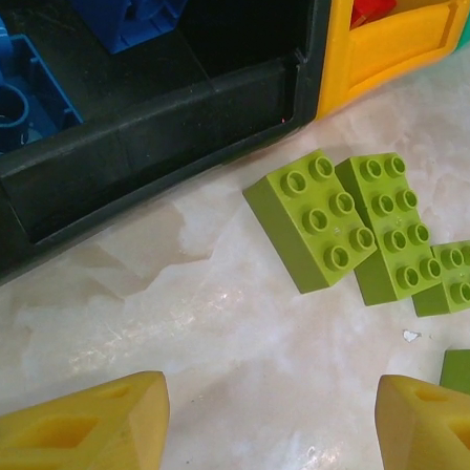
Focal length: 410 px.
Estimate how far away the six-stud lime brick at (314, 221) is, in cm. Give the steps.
Actual size ≈ 3.7 cm
Edge pixels: (274, 245), (352, 199)
Size in the image = √((352 − 274)² + (245 − 199)²) = 91 px
Depth = focal length × actual size ÷ size in the image = 410 × 3.7 ÷ 91 = 16.7 cm
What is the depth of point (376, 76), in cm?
17.3
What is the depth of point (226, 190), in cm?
16.3
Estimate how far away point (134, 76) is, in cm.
15.2
